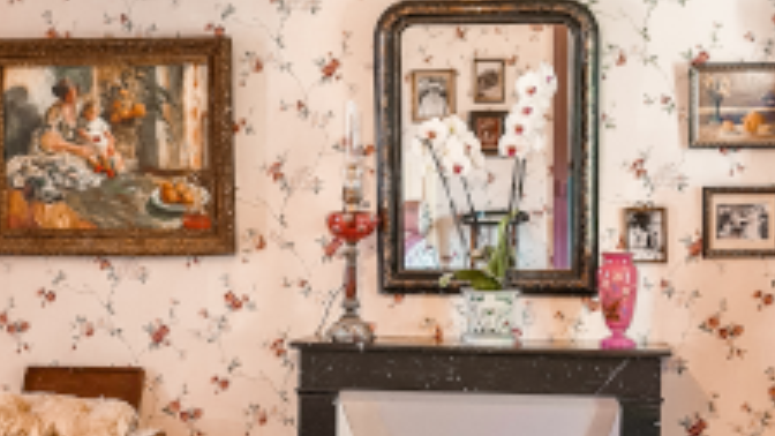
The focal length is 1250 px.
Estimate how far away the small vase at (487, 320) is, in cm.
404.7
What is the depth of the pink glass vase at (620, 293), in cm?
401.6
